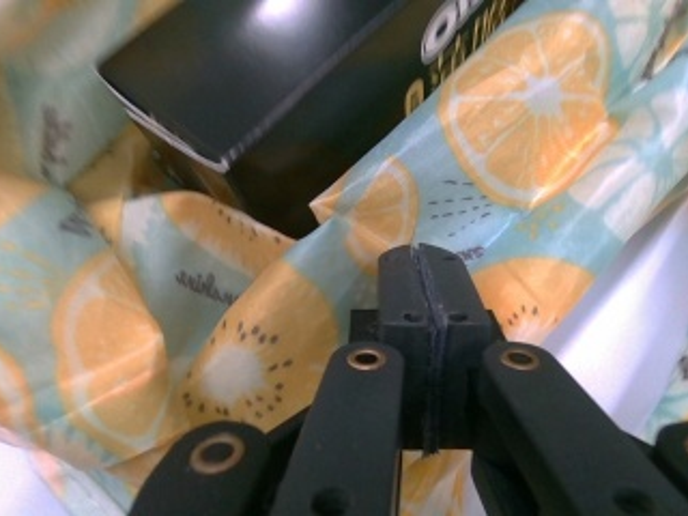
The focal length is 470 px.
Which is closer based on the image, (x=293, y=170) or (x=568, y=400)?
(x=568, y=400)

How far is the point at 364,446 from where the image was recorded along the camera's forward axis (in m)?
0.055

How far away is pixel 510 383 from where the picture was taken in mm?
64

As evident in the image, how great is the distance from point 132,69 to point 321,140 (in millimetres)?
47

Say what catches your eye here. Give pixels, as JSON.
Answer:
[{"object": "bag", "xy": [235, 323]}]

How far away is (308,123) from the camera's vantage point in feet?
0.336

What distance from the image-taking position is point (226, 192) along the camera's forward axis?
104mm

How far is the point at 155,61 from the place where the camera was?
10.7cm

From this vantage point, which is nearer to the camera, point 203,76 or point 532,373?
point 532,373

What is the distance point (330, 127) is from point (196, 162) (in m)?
0.030

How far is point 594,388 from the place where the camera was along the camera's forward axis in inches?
4.38

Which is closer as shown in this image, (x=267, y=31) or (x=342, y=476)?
(x=342, y=476)

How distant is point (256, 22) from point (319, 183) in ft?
0.131

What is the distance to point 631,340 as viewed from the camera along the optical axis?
0.114m

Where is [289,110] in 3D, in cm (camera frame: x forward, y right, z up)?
(9.7, -1.1, 3.0)

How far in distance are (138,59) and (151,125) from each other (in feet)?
0.056

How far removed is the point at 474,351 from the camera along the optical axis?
7.5 centimetres

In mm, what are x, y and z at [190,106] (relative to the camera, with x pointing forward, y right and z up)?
(100, -32, 32)
